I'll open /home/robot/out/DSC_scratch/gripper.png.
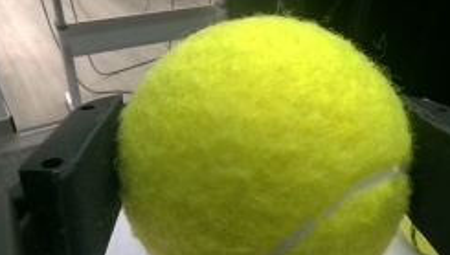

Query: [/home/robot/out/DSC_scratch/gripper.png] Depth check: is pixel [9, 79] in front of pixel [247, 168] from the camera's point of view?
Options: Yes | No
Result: No
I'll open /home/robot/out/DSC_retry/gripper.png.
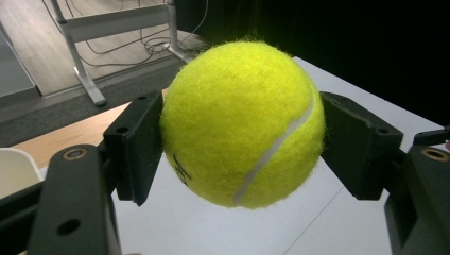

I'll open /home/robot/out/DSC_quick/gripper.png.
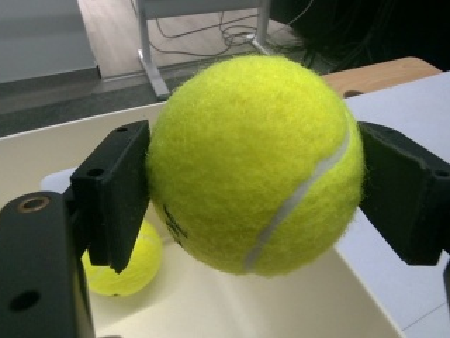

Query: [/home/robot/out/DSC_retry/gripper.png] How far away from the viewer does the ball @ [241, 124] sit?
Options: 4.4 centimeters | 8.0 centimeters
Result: 8.0 centimeters
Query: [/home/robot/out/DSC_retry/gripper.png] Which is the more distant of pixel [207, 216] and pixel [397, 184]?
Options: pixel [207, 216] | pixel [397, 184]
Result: pixel [207, 216]
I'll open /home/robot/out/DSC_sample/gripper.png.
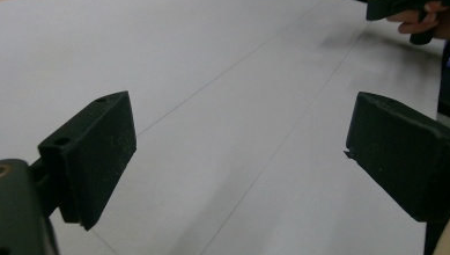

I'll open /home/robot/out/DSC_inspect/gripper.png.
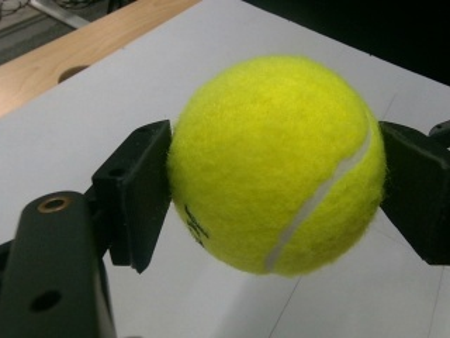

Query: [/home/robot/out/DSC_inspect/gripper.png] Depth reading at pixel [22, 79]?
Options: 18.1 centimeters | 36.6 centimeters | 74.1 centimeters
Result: 36.6 centimeters
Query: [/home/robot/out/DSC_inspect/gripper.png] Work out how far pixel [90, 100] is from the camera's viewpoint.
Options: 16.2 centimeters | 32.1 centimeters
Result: 32.1 centimeters
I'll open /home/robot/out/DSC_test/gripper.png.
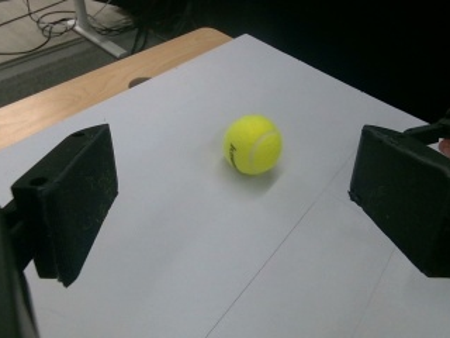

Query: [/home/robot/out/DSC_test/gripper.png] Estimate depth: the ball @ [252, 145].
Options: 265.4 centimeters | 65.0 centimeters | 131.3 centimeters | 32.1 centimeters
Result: 32.1 centimeters
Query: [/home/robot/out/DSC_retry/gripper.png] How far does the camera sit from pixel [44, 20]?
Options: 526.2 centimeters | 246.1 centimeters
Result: 246.1 centimeters
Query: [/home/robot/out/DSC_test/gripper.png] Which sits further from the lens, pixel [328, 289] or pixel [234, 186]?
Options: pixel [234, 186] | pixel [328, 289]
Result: pixel [234, 186]
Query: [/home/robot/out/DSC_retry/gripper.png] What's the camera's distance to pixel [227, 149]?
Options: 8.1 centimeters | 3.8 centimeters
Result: 8.1 centimeters
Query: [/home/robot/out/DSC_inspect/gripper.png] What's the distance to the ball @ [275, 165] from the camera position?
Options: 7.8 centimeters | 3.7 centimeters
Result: 7.8 centimeters
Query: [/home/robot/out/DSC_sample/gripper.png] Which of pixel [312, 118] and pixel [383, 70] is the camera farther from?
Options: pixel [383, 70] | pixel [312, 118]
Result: pixel [383, 70]
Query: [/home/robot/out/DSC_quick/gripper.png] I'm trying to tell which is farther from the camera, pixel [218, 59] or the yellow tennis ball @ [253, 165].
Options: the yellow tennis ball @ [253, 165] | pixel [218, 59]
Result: pixel [218, 59]
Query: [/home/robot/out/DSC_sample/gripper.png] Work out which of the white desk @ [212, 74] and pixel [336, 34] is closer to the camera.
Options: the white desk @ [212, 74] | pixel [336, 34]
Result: the white desk @ [212, 74]
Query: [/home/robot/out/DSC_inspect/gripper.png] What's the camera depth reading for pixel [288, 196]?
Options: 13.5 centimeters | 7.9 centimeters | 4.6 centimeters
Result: 7.9 centimeters
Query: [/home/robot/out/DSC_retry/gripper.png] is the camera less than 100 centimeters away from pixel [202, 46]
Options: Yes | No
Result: No
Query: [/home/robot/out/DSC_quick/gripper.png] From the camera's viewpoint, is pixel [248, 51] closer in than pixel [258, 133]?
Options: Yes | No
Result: No
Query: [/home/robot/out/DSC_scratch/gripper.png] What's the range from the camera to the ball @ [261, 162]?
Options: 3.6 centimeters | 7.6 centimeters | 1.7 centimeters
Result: 7.6 centimeters
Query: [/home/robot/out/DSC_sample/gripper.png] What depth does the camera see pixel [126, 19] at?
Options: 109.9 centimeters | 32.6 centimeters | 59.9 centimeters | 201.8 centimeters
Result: 32.6 centimeters
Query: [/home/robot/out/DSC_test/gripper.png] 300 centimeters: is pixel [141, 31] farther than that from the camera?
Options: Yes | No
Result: No
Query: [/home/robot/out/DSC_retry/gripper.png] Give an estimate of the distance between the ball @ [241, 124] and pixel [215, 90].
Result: 1.6 centimeters
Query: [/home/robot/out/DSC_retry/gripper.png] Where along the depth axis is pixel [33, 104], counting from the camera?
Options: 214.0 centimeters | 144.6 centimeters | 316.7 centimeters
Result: 144.6 centimeters
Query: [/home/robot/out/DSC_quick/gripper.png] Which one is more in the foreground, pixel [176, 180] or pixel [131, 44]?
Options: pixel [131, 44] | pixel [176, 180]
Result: pixel [176, 180]
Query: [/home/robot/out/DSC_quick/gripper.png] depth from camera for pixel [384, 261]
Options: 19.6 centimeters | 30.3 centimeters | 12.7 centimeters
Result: 30.3 centimeters
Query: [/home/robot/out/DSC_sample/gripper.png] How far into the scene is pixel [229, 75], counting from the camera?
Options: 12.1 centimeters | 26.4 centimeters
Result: 26.4 centimeters
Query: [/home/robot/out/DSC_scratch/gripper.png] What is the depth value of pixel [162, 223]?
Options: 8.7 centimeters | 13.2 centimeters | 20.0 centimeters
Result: 8.7 centimeters
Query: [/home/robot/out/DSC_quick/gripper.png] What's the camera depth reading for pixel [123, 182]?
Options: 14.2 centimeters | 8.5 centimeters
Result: 8.5 centimeters
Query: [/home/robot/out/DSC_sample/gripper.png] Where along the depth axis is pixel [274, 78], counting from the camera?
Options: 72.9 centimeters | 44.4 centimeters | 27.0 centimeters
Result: 27.0 centimeters
